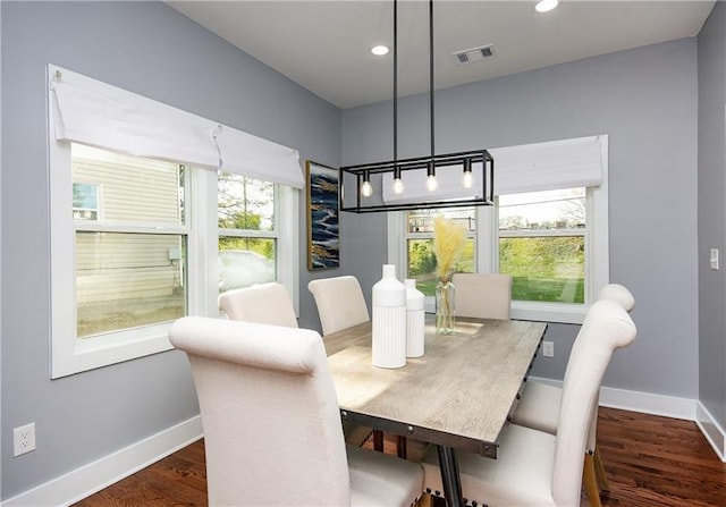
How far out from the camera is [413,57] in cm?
309

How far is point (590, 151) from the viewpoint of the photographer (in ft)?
10.1

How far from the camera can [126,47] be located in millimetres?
2211

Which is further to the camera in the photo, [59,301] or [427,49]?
[427,49]

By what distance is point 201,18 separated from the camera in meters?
2.56

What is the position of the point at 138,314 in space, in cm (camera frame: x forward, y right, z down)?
(244, -135, 37)

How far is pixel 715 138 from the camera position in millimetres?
2502

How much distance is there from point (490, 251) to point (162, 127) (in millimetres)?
2687

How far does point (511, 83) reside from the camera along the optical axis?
11.3 ft

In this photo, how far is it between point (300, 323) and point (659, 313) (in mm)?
2805

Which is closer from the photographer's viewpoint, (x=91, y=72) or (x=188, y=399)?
(x=91, y=72)

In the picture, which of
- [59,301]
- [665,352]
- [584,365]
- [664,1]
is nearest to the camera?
[584,365]

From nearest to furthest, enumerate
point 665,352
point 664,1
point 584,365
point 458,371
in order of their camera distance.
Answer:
point 584,365 → point 458,371 → point 664,1 → point 665,352

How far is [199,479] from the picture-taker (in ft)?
7.06

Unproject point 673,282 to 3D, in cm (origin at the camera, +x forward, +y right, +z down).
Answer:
(290, 223, 21)

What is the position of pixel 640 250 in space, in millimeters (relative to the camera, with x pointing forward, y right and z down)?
(3004, 2059, -25)

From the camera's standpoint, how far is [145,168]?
2461mm

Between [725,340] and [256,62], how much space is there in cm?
360

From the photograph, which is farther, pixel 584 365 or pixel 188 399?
pixel 188 399

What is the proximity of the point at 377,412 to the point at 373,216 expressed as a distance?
9.89 ft

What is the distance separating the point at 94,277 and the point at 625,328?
7.95 feet

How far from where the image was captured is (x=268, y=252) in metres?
3.41

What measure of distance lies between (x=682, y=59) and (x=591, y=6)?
38.0 inches
